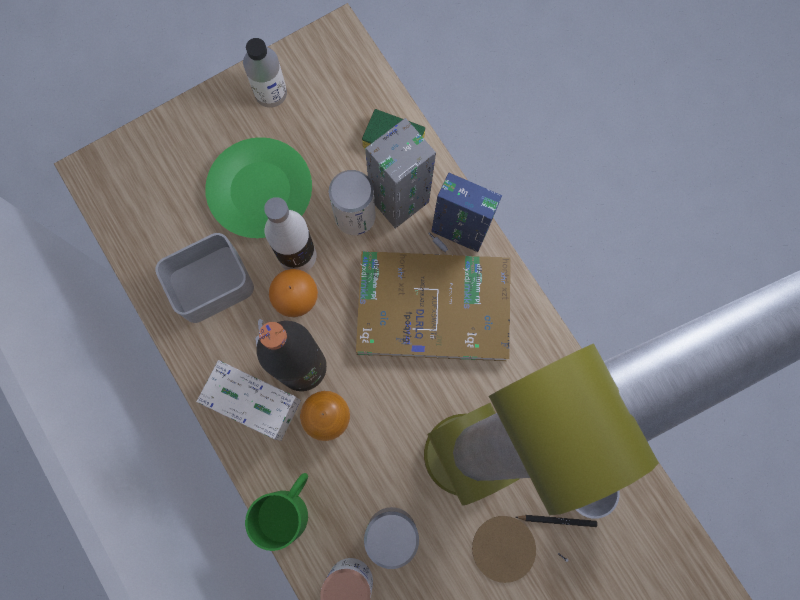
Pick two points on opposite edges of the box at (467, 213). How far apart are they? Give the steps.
True size ≈ 8.1 cm
Endpoints: (437, 201), (489, 223)
Size in pixels = √((489 - 437)² + (223 - 201)²) = 56 px
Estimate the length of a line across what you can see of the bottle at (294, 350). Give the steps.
True size ≈ 7.1 cm
Endpoints: (271, 374), (310, 335)
Size in pixels = √((310 - 271)² + (374 - 335)²) = 55 px
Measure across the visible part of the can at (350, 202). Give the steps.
True size ≈ 6.4 cm
Endpoints: (331, 204), (374, 201)
Size in pixels = √((374 - 331)² + (204 - 201)²) = 43 px
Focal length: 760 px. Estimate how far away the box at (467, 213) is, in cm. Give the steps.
Depth = focal length × true size / size in pixels = 760 × 8.1 / 56 = 109.9 cm
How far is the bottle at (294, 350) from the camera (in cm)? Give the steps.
Depth = focal length × true size / size in pixels = 760 × 7.1 / 55 = 98.1 cm
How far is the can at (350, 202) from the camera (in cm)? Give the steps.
Depth = focal length × true size / size in pixels = 760 × 6.4 / 43 = 113.1 cm
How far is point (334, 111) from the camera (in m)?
1.26
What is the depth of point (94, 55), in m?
2.05
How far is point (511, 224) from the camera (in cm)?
195.8
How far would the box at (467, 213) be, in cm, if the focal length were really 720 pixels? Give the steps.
Depth = focal length × true size / size in pixels = 720 × 8.1 / 56 = 104.1 cm
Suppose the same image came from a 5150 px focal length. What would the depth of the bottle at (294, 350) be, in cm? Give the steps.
Depth = focal length × true size / size in pixels = 5150 × 7.1 / 55 = 664.8 cm
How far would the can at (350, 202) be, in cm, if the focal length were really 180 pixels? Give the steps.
Depth = focal length × true size / size in pixels = 180 × 6.4 / 43 = 26.8 cm
